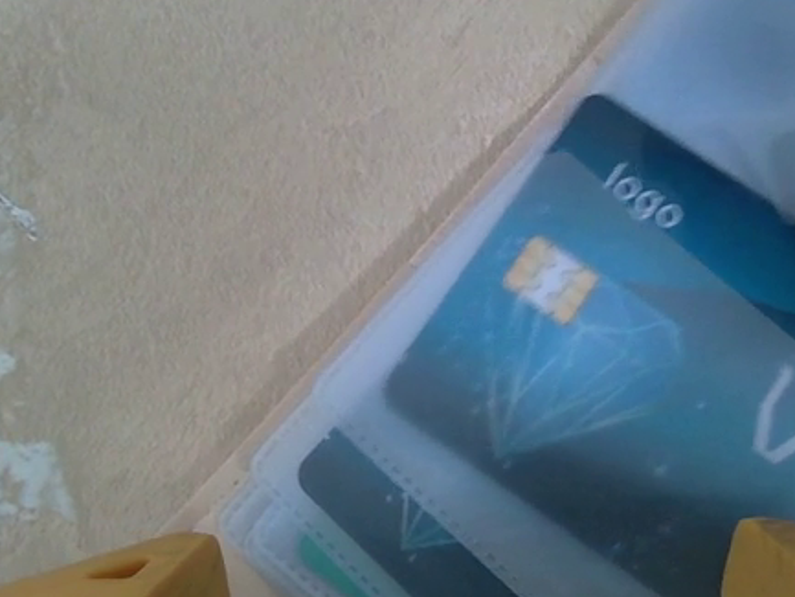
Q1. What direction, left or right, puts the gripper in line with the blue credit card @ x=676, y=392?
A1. right

